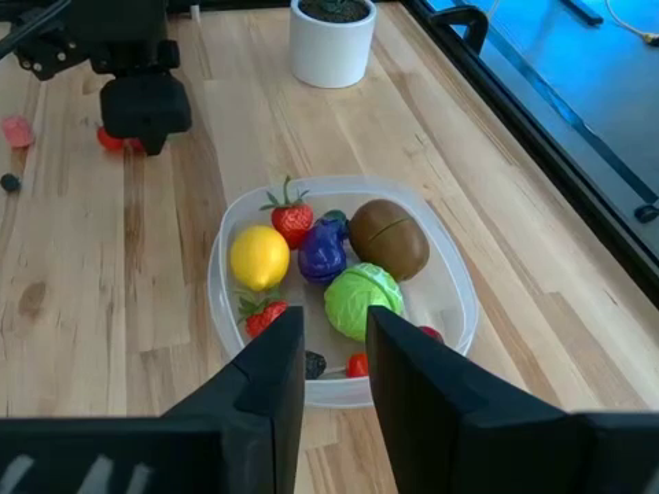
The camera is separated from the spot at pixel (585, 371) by 0.333 m.
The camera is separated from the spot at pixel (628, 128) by 2.322 m.
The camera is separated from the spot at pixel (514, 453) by 0.046 m.
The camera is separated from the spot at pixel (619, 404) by 0.320 m.
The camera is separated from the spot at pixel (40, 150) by 0.406 m.
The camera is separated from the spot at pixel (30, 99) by 0.452 m.
